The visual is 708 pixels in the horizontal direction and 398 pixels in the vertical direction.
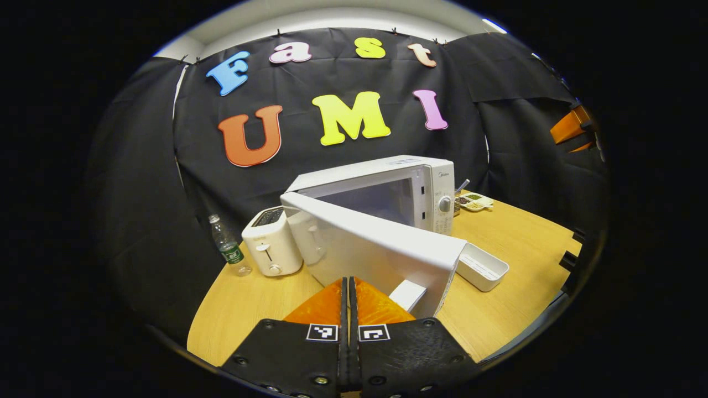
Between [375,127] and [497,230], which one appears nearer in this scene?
[497,230]

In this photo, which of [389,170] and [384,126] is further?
[384,126]

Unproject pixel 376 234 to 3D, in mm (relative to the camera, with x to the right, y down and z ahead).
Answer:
(20, 31, 143)

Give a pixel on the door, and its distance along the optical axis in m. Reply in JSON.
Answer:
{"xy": [376, 249], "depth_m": 0.140}

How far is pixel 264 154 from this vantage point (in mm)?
664

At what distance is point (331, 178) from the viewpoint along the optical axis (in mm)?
382

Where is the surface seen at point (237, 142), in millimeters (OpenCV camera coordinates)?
(-494, -287, 609)

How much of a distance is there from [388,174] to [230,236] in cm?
44.4

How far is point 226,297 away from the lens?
307 mm

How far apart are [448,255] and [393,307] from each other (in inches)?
2.07

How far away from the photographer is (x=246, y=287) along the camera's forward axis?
354 mm

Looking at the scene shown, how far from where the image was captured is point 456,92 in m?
0.71

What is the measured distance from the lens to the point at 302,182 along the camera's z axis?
0.42 metres

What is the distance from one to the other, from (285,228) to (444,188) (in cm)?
39.2

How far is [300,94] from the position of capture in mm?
653

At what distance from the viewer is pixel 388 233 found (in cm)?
14.0

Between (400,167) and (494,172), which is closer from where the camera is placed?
(400,167)

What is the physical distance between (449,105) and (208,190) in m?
1.33
